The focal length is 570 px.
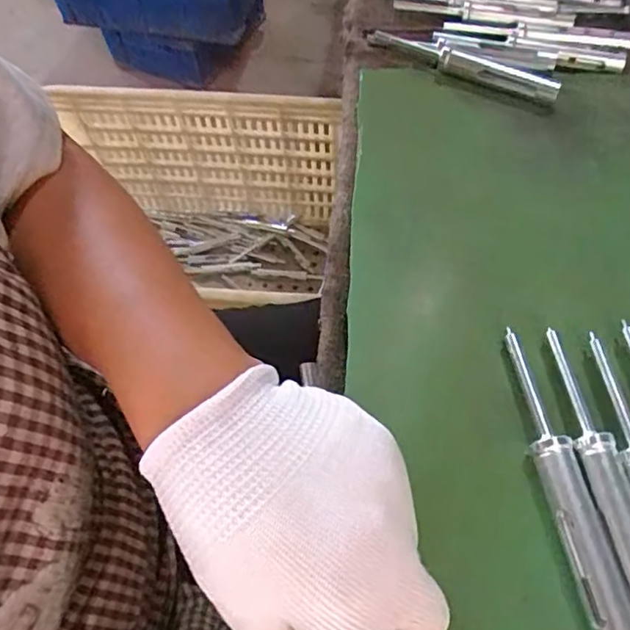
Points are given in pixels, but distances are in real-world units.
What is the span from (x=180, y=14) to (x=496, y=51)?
3.099ft

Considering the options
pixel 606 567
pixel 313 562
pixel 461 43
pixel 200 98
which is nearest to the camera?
pixel 313 562

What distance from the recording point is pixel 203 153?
946 mm

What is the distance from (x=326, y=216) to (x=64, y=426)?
2.754 ft

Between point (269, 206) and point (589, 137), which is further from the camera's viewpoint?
point (269, 206)

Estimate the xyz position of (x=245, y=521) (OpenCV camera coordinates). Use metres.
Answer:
(-0.022, 0.067, 0.193)

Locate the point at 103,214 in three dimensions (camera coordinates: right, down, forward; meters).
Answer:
(-0.110, -0.053, 0.303)

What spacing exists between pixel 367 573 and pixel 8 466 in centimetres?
14.4

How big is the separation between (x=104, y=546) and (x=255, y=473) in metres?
0.194

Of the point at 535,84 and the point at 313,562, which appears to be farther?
the point at 535,84

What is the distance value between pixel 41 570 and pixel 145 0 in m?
1.145

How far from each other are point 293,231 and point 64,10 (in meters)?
0.684

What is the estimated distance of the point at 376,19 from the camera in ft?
1.519

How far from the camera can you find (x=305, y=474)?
20.1 cm

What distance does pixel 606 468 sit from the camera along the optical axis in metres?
0.254

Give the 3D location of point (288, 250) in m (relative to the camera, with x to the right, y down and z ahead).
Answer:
(-0.045, -0.116, 1.023)

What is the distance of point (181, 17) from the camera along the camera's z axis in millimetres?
1156

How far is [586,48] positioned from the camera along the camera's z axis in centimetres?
41.6

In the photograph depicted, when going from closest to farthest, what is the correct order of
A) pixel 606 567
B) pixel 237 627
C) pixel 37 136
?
pixel 237 627
pixel 606 567
pixel 37 136

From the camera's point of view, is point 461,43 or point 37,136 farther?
point 461,43

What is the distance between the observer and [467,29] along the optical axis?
0.423 meters

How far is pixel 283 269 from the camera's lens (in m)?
1.014

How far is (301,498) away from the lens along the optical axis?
0.197 m
